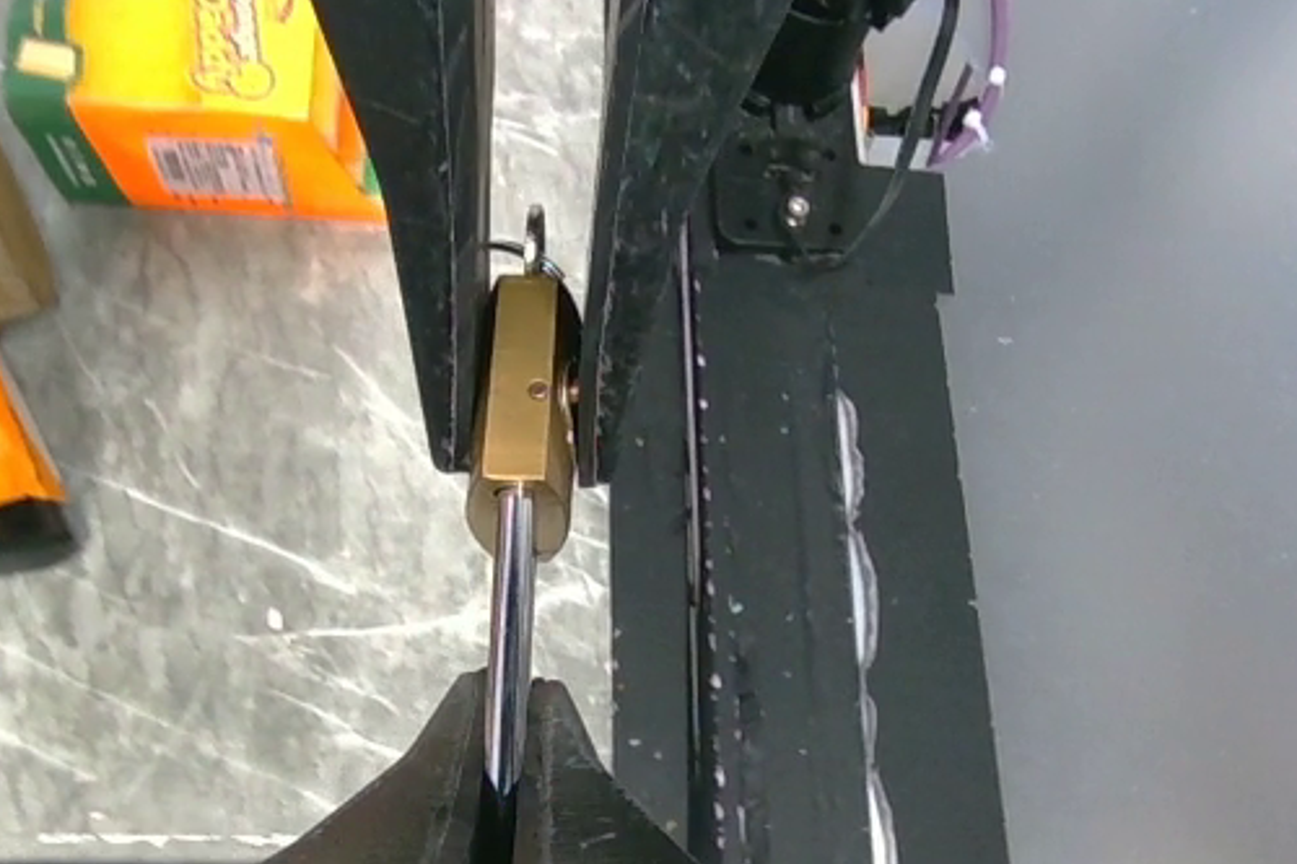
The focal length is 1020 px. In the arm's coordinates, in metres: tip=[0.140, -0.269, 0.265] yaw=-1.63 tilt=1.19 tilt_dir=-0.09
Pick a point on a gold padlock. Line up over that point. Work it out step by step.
Gold padlock: pixel (525, 429)
Spot straight below the gripper: (519, 700)
Gap right in the picture ≈ -0.001 m
Gap up in the picture ≈ 0.021 m
Picture right, in the arm's axes = (cos(yaw), sin(yaw)) = (cos(-1.63), sin(-1.63)) = (-0.059, -0.998)
Picture up, in the arm's axes = (-sin(yaw), cos(yaw)) = (0.998, -0.059)
Move = gap right · picture right + gap up · picture up = -0.001 · (-0.059, -0.998) + 0.021 · (0.998, -0.059) = (0.021, 0.000) m
New position = tip + move = (0.140, -0.269) + (0.021, 0.000) = (0.161, -0.269) m
Length of the move = √(0.021² + 0.000²) = 0.021 m
Lined up already (within 0.02 m)? 0.021 ≥ 0.02, so no
